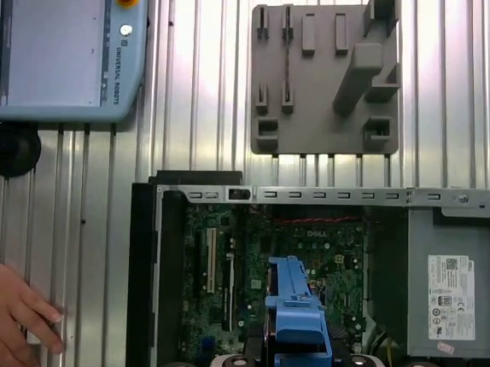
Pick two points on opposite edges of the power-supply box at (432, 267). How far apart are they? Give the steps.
Physical size: about 13.6 cm
Edges: (431, 356), (433, 209)
Size in the image = sqrt((433 - 431)^2 + (356 - 209)^2) = 147 px
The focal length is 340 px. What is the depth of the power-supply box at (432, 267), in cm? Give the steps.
Distance = focal length * physical size / size in the image = 340 * 13.6 / 147 = 31.5 cm
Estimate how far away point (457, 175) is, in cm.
47.3
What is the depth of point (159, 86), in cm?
49.7
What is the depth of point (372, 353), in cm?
44.8
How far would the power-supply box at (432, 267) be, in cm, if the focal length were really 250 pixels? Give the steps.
Distance = focal length * physical size / size in the image = 250 * 13.6 / 147 = 23.1 cm
